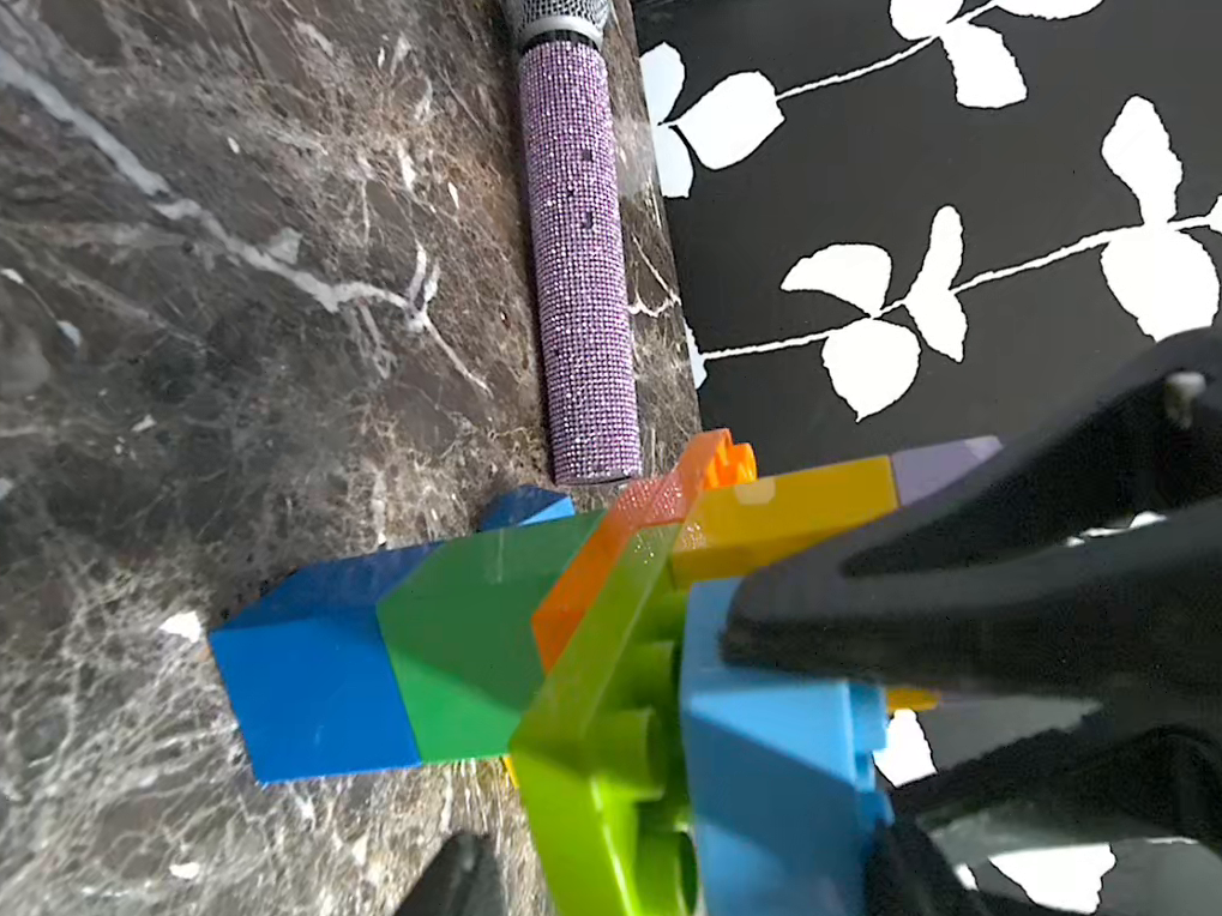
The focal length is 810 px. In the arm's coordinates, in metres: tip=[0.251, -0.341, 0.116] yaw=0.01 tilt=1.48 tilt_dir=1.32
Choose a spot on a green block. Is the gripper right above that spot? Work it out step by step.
Green block: pixel (487, 664)
Spot straight below the gripper: (672, 856)
Offset right in the picture ~ 0.020 m (as if seen from straight overhead; perspective puts the point's pixel left of the landing spot)
Offset up in the picture ~ 0.042 m
Picture right, in the arm's axes = (cos(yaw), sin(yaw)) = (cos(0.01), sin(0.01)) = (1.000, 0.010)
Picture up, in the arm's axes = (-sin(yaw), cos(yaw)) = (-0.010, 1.000)
Move = offset right * picture right + offset up * picture up = 0.020 * (1.000, 0.010) + 0.042 * (-0.010, 1.000) = (0.020, 0.042) m
Goal = tip + move = (0.251, -0.341) + (0.020, 0.042) = (0.271, -0.299) m
Length of the move = sqrt(0.020**2 + 0.042**2) = 0.047 m
Lined up (within 0.02 m)? 0.047 >= 0.02, so no
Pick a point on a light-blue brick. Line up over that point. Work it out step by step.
Light-blue brick: pixel (776, 814)
Spot straight below the gripper: (672, 856)
Offset right in the picture ~ -0.002 m
Offset up in the picture ~ 0.002 m
Picture right, in the arm's axes = (cos(yaw), sin(yaw)) = (cos(0.01), sin(0.01)) = (1.000, 0.010)
Picture up, in the arm's axes = (-sin(yaw), cos(yaw)) = (-0.010, 1.000)
Move = offset right * picture right + offset up * picture up = -0.002 * (1.000, 0.010) + 0.002 * (-0.010, 1.000) = (-0.002, 0.002) m
Goal = tip + move = (0.251, -0.341) + (-0.002, 0.002) = (0.249, -0.339) m
Length of the move = sqrt((-0.002)**2 + 0.002**2) = 0.003 m
Lined up already (within 0.02 m)? 0.003 < 0.02, so yes
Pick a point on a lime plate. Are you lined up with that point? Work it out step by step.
Lime plate: pixel (602, 824)
Spot straight below the gripper: (672, 856)
Offset right in the picture ~ -0.009 m
Offset up in the picture ~ 0.000 m
Picture right, in the arm's axes = (cos(yaw), sin(yaw)) = (cos(0.01), sin(0.01)) = (1.000, 0.010)
Picture up, in the arm's axes = (-sin(yaw), cos(yaw)) = (-0.010, 1.000)
Move = offset right * picture right + offset up * picture up = -0.009 * (1.000, 0.010) + 0.000 * (-0.010, 1.000) = (-0.009, 0.000) m
Goal = tip + move = (0.251, -0.341) + (-0.009, 0.000) = (0.242, -0.341) m
Length of the move = sqrt((-0.009)**2 + 0.000**2) = 0.009 m
Lined up (within 0.02 m)? 0.009 < 0.02, so yes
